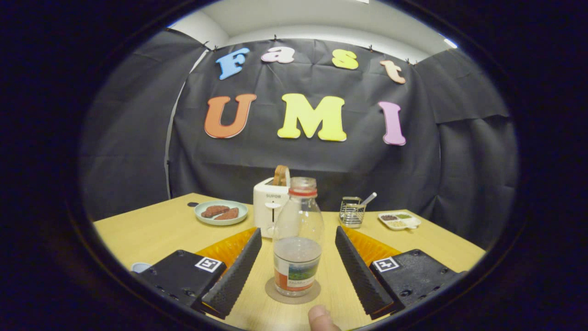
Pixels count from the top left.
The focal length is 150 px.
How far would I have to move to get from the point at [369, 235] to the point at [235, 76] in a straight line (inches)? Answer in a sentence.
The 3D distance between the point at [369, 235] and the point at [235, 76] comes to 46.6 inches.
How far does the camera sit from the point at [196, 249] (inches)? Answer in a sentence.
The photo places the point at [196, 249] at a depth of 9.9 inches.
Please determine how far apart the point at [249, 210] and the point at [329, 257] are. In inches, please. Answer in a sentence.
The distance from the point at [249, 210] to the point at [329, 257] is 14.5 inches.
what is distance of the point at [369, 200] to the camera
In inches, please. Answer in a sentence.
From where the picture was taken, the point at [369, 200] is about 17.2 inches away.
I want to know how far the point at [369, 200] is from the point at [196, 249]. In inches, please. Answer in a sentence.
The 3D distance between the point at [369, 200] and the point at [196, 249] comes to 20.5 inches.
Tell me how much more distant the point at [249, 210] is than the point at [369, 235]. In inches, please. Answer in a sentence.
Subtracting the depth of the point at [369, 235] from that of the point at [249, 210] gives 6.5 inches.
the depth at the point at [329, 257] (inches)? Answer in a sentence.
The point at [329, 257] is at a depth of 11.2 inches.
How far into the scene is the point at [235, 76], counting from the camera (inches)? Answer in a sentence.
Looking through the camera, the point at [235, 76] is about 29.1 inches away.
